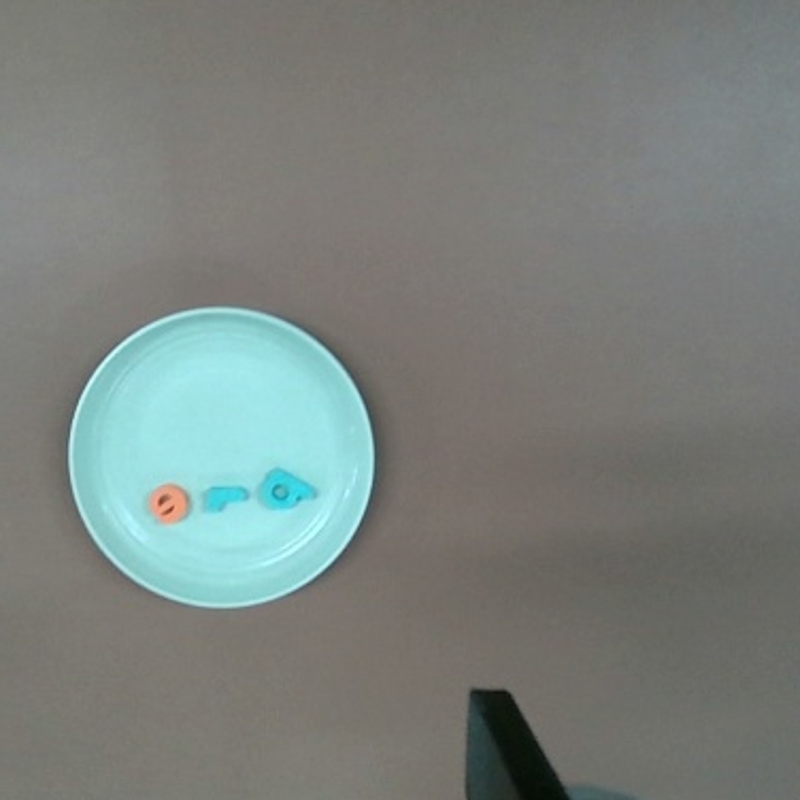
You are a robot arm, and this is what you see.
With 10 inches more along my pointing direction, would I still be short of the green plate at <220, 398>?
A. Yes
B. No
A. Yes
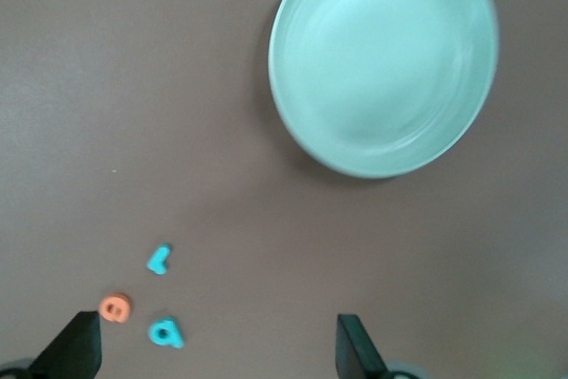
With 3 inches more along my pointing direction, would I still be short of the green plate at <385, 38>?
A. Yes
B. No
A. Yes
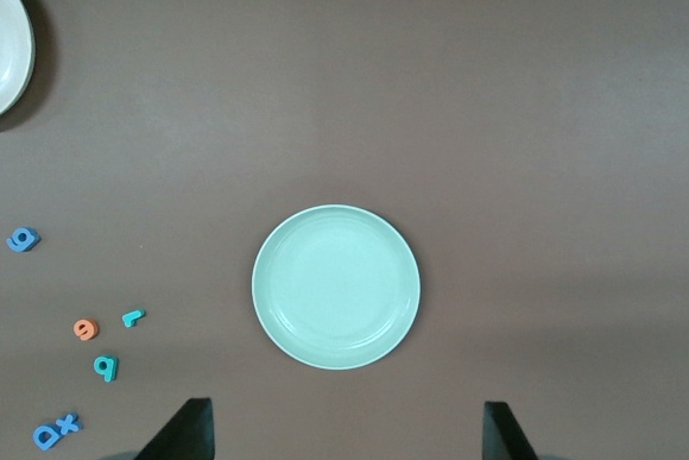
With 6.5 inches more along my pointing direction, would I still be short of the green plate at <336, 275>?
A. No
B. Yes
B. Yes
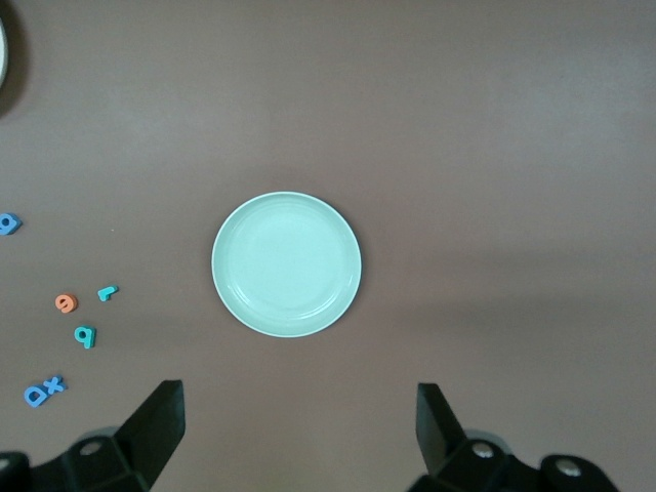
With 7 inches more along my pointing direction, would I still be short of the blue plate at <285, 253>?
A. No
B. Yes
B. Yes
